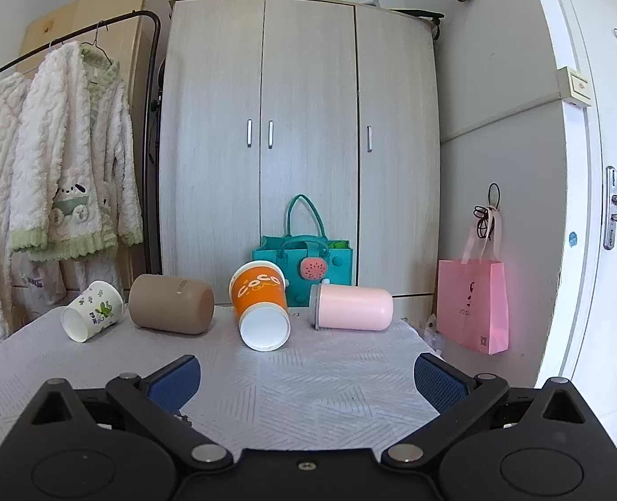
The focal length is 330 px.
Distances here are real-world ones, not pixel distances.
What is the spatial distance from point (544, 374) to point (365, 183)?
2.907 feet

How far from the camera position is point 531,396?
7.1 centimetres

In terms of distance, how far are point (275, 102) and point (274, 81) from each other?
8.7 centimetres

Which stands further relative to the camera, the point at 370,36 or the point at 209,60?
the point at 370,36

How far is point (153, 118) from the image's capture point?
130.1cm

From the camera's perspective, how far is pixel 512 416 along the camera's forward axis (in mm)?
71

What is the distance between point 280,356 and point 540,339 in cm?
72.6

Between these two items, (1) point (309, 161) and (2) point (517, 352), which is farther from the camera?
(1) point (309, 161)

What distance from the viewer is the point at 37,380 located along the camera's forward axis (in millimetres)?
249

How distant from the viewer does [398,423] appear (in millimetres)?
244

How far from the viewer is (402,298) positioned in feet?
4.28

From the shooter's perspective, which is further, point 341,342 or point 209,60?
point 209,60

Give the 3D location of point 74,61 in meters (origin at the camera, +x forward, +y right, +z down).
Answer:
(0.650, -0.654, -0.559)

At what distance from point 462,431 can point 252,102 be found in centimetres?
120.1

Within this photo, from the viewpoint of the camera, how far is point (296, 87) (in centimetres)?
111.1

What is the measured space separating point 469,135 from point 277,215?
0.77m

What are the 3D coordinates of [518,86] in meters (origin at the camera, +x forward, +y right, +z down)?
(0.747, 0.613, -0.500)

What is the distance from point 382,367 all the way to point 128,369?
28.6cm

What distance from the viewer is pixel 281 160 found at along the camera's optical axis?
1138mm

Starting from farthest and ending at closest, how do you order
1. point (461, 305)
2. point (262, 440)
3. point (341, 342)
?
point (461, 305) > point (341, 342) > point (262, 440)

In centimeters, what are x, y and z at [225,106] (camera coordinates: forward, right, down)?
(107.3, -28.9, -51.6)

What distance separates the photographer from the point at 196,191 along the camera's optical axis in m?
1.09

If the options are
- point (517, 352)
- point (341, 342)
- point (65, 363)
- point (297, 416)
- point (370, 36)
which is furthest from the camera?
point (370, 36)
